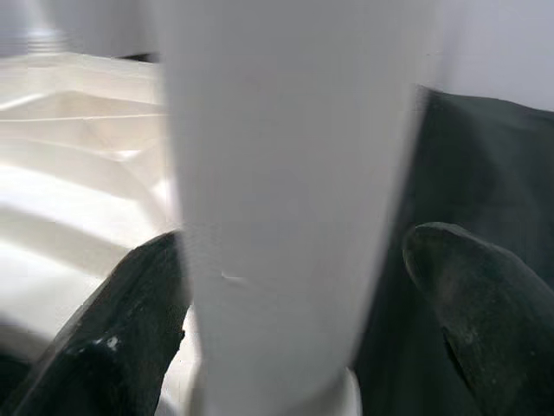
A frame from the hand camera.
the point at (142, 380) depth:
6.5 cm
depth to the point at (239, 261):
6.5 cm
distance camera to the point at (238, 236):
6.2 cm
the point at (241, 388) camera range:
8.1 cm
range to the point at (256, 386):
8.0 cm
